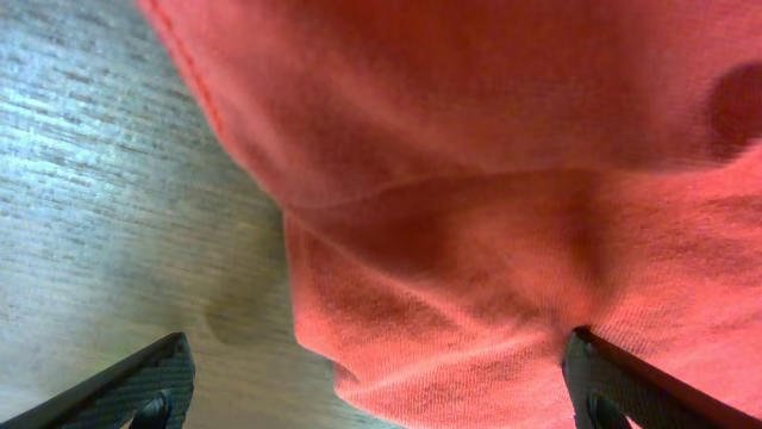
in-hand camera vertical offset from the gripper axis to the shirt at (478,238) (meters) = up: 0.033
the shirt at (478,238) left or right of hand = right
